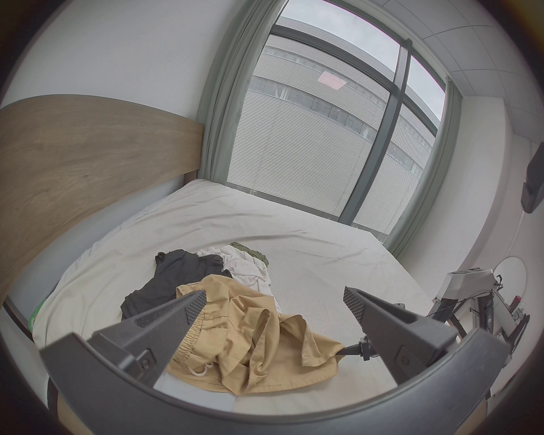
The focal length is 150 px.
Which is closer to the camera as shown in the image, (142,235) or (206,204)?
(142,235)

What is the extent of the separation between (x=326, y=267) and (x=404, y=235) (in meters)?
1.637

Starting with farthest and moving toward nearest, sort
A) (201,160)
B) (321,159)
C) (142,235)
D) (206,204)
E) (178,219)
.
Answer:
(321,159) → (201,160) → (206,204) → (178,219) → (142,235)

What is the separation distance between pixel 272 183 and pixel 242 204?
47.7 centimetres

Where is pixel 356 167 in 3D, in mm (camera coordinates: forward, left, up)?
(1390, -908, 533)

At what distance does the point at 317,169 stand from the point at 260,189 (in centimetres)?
59.7

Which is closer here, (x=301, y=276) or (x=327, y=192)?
(x=301, y=276)

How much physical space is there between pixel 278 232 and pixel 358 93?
159.3 centimetres

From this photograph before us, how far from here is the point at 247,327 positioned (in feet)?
0.871

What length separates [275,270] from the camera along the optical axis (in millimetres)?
579

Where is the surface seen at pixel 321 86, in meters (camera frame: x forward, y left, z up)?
(1.045, -0.466, 1.224)

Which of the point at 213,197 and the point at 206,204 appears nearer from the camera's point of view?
the point at 206,204

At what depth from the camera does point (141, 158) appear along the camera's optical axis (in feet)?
1.657

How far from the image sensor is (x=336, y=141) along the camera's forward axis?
50.03 inches

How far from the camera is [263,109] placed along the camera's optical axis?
44.65 inches

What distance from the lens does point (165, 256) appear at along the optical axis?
40.8cm

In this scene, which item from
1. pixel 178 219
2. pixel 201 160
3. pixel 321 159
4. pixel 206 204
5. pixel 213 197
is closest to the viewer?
pixel 178 219

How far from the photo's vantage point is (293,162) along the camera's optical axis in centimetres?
134.0

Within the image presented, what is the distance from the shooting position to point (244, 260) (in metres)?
0.506

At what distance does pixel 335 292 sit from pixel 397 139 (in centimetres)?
169.6

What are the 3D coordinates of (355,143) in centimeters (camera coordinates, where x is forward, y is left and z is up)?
(128.0, -86.2, 76.4)

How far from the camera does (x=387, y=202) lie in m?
1.432

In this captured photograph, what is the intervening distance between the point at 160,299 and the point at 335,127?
66.13 inches
